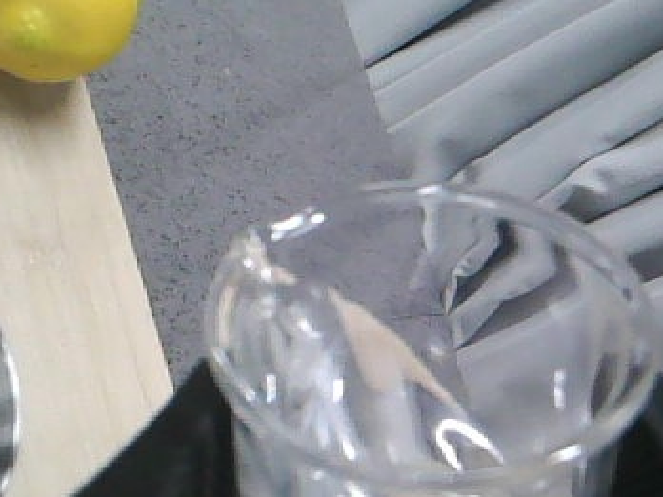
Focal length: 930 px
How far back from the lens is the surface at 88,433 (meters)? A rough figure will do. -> 0.34 meters
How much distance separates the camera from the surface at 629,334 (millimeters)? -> 100 millimeters
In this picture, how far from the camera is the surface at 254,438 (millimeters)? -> 96 millimeters
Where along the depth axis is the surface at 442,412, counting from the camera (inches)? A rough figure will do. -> 5 inches
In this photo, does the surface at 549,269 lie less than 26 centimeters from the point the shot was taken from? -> yes
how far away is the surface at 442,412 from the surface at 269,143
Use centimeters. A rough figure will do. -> 44 centimeters
